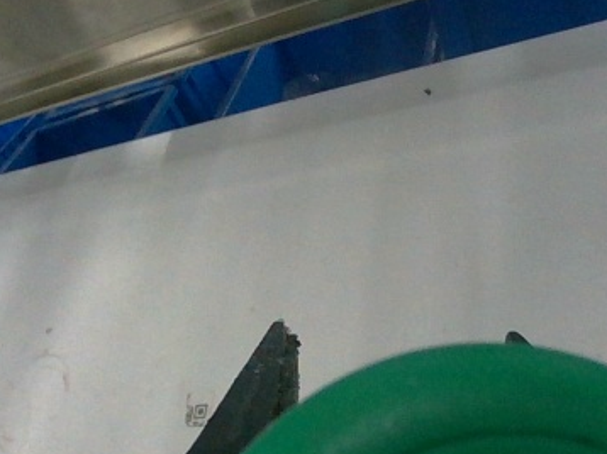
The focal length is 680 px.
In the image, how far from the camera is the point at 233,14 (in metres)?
0.39

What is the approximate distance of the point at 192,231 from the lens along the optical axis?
0.46m

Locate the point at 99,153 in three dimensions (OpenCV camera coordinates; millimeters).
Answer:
(-173, -63, 580)

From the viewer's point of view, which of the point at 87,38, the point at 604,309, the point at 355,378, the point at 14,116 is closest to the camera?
the point at 355,378

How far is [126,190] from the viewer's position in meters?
0.53

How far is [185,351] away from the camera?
15.91 inches

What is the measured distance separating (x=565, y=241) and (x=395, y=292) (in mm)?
88

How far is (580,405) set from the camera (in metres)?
0.07

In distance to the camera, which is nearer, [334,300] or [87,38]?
[334,300]

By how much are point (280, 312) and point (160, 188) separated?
0.562ft

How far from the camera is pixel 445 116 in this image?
0.41 metres

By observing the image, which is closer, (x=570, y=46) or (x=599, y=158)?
(x=599, y=158)

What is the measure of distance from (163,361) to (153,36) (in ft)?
0.65

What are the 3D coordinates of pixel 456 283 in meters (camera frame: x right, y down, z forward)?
(0.077, 0.028, 0.339)

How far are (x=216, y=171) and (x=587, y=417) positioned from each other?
435mm

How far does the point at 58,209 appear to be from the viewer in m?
0.56

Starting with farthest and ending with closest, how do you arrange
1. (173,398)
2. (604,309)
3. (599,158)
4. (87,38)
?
1. (87,38)
2. (173,398)
3. (599,158)
4. (604,309)

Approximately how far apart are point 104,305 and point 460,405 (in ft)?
1.40

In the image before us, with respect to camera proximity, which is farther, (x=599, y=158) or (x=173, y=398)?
(x=173, y=398)

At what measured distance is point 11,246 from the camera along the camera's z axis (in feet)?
1.85

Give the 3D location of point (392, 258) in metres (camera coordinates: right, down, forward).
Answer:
(0.048, 0.017, 0.367)

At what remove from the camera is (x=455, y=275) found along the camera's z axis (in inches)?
13.48

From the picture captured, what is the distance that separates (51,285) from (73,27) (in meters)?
0.19
